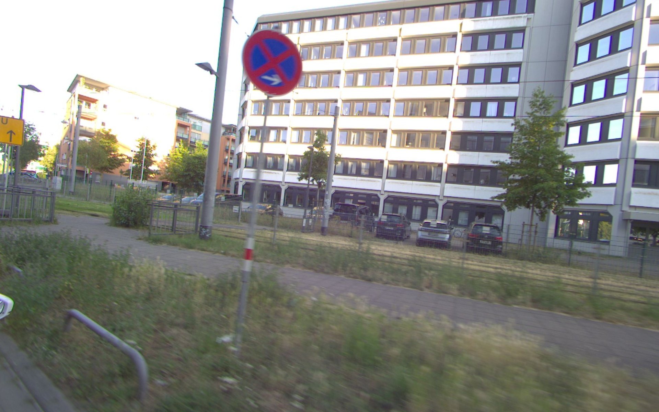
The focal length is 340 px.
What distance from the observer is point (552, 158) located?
16.4 metres

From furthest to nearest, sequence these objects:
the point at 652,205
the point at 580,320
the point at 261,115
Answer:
the point at 652,205
the point at 580,320
the point at 261,115

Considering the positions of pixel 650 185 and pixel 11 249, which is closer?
pixel 11 249

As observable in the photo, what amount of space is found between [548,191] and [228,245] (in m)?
14.6

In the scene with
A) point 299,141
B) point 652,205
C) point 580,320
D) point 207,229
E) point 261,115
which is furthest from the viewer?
point 299,141

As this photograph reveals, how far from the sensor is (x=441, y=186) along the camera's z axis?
3380 cm

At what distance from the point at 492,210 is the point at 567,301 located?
28.0 m

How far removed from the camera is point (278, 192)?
134ft

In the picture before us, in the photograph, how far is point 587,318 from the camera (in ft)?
18.5

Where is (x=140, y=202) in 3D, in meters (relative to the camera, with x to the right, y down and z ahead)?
(-6.42, -0.42, 11.42)

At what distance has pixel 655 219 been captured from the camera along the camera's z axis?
22059mm

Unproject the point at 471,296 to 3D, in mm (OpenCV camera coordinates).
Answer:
(2641, 1479, 6379)

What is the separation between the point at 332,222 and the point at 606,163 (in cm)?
2101

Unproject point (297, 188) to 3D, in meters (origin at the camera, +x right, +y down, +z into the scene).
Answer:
(-3.90, -3.06, 39.86)

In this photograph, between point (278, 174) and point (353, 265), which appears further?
point (278, 174)

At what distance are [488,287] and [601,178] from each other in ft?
81.9

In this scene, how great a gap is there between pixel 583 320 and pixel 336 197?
1300 inches

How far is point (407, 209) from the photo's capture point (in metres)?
35.2

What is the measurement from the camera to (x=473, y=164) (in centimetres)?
3273

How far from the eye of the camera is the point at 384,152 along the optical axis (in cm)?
3587

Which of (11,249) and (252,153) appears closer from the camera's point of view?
(11,249)

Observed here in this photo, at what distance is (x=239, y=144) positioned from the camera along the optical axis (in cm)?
4642

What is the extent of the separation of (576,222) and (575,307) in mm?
25003
